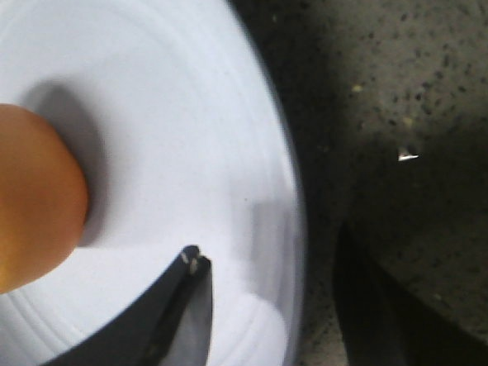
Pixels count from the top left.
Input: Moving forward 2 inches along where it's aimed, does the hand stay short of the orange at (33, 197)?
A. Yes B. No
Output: B. No
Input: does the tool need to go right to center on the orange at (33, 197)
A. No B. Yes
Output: A. No
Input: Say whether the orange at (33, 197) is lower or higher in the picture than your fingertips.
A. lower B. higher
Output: B. higher
